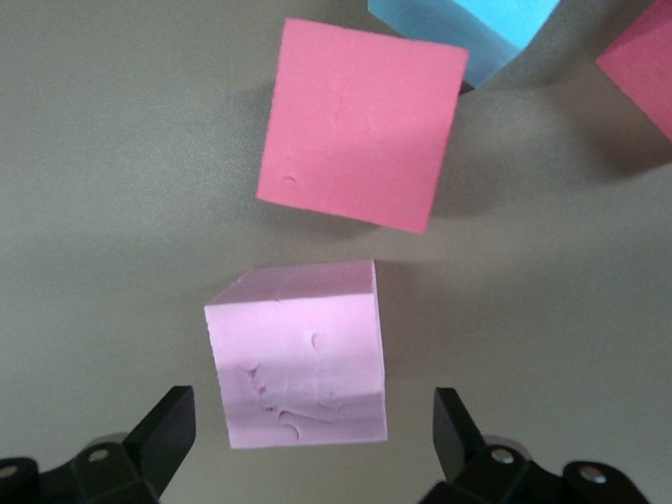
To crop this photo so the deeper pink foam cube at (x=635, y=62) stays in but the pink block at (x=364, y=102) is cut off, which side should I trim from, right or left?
Left.
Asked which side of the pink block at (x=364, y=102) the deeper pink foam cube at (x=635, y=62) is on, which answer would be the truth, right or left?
Right.
